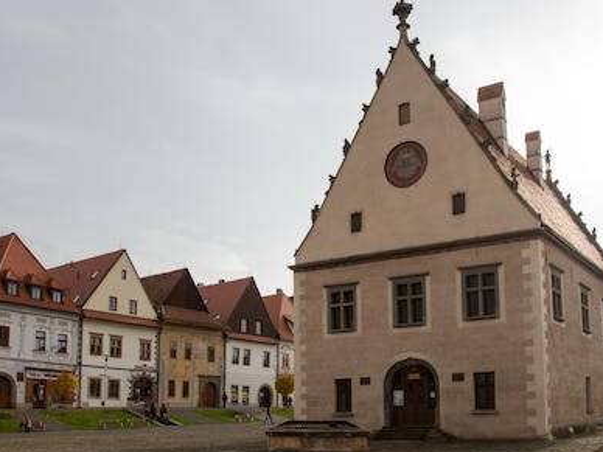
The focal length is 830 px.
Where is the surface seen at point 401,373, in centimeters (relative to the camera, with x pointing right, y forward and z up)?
(397, 3280, -584)

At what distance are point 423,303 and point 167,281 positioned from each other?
149 feet

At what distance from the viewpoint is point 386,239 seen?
34.2 m

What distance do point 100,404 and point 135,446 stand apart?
1339 inches

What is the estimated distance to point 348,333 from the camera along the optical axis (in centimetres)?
3440

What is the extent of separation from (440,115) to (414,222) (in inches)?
178

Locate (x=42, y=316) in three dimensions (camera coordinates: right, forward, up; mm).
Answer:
(-18688, 60162, -6515)

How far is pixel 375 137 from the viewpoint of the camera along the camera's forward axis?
117 feet

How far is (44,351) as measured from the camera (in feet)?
197

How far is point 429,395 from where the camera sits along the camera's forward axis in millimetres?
31965

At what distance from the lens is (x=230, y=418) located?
204ft

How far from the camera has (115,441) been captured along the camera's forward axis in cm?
3409

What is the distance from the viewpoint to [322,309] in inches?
1399

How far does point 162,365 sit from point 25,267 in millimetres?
13897

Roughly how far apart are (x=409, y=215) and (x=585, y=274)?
29.2ft

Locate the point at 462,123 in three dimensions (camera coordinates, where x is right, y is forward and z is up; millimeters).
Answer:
(6445, 33278, 4106)

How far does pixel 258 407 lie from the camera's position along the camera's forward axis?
7496 centimetres

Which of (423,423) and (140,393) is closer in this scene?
(423,423)

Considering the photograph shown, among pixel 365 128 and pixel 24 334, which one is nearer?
pixel 365 128

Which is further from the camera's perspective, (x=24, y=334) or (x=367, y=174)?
(x=24, y=334)

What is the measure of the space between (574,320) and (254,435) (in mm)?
15478
